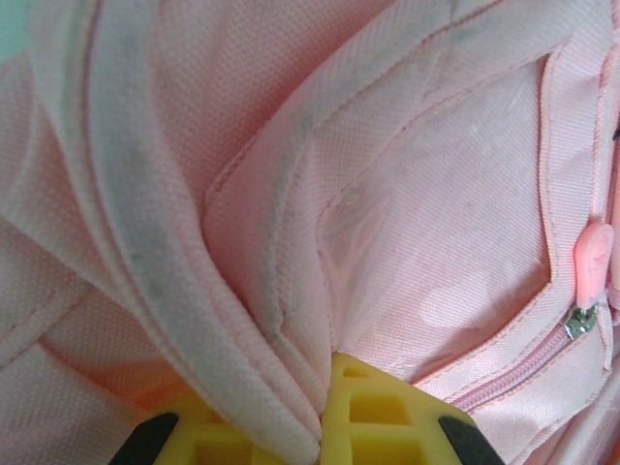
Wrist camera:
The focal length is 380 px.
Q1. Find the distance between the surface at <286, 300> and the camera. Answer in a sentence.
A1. The depth of the surface at <286, 300> is 0.066 m.

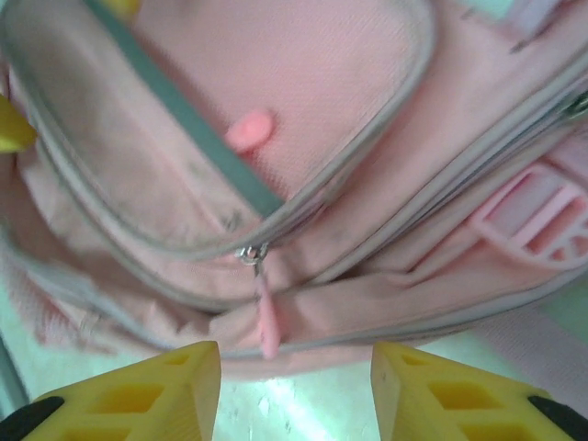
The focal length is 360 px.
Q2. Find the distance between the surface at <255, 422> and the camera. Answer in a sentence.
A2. The depth of the surface at <255, 422> is 0.189 m.

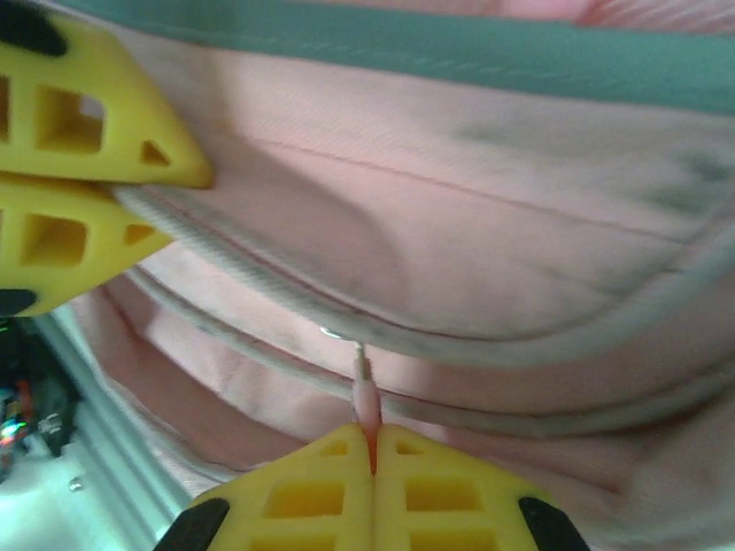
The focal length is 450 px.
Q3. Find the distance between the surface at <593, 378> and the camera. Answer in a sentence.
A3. The depth of the surface at <593, 378> is 0.087 m.

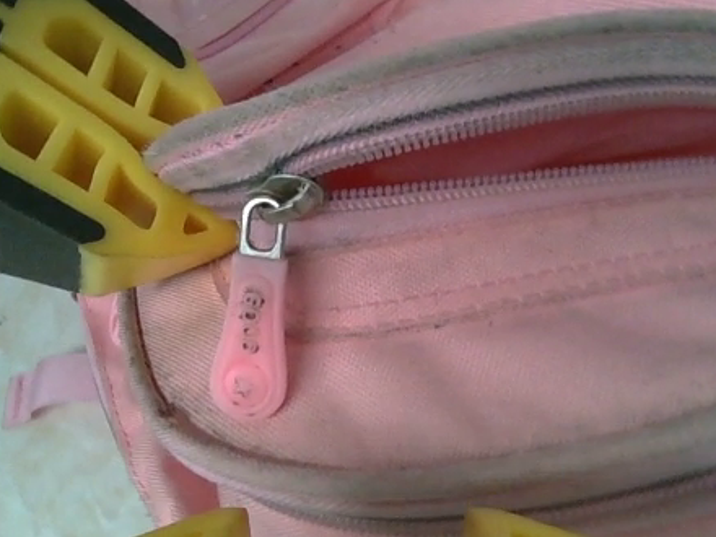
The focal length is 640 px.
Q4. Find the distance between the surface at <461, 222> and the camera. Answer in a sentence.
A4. The depth of the surface at <461, 222> is 0.138 m.

